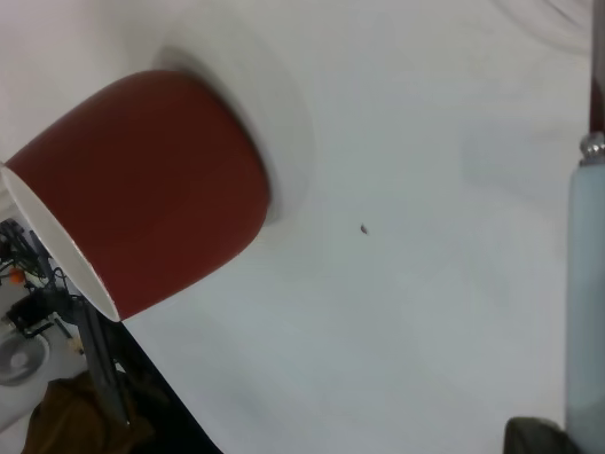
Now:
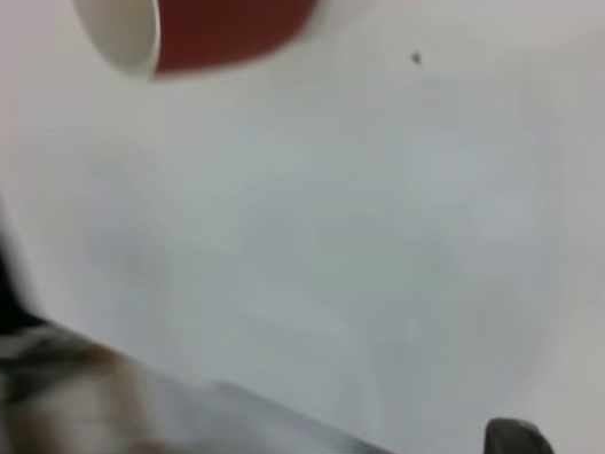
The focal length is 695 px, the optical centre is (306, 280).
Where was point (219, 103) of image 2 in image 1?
[246, 281]
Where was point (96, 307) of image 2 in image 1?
[245, 450]
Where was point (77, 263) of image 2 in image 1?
[217, 412]
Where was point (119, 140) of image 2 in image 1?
[200, 313]
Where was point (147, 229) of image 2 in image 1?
[248, 386]
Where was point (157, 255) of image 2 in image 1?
[264, 407]
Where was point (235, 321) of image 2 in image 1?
out of view
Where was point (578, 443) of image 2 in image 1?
out of view
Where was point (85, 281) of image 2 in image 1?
[228, 428]
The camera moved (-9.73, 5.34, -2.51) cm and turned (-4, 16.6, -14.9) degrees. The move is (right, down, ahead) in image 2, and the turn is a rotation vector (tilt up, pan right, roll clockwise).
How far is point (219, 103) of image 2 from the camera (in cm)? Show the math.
Same point in image 1: (246, 281)
Lens distortion: small
Without the rotation = (246, 281) rotated by (4, -16.6, 14.9) degrees = (42, 187)
Parallax in x = 42 - 219 = -177 px
Pixels from centre = 42 - 306 = -264 px
Depth = (focal length * move right - pixels from centre * move ahead) / parallax = (695 * (-9.73) - (-264) * (-2.51)) / (-177) = (-6762.35 - 662.64) / (-177) = -7424.99 / (-177) = 41.9 cm
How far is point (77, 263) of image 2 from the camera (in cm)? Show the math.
Same point in image 1: (217, 412)
Lens distortion: small
Without the rotation = (217, 412) rotated by (4, -16.6, 14.9) degrees = (-26, 315)
Parallax in x = -26 - 77 = -103 px
Pixels from centre = -26 - 306 = -332 px
Depth = (focal length * move right - pixels from centre * move ahead) / parallax = (695 * (-9.73) - (-332) * (-2.51)) / (-103) = (-6762.35 - 833.32) / (-103) = -7595.67 / (-103) = 73.7 cm
